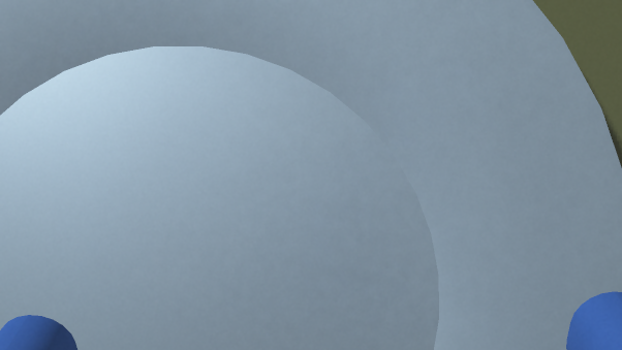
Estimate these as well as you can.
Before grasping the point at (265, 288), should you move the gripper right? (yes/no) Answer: no
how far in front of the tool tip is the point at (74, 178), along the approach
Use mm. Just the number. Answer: 69
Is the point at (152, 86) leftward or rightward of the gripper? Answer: left
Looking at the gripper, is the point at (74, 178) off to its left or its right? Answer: left
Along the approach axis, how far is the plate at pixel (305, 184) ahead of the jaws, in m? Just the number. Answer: 0.069
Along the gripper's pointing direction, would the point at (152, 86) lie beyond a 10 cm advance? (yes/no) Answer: no
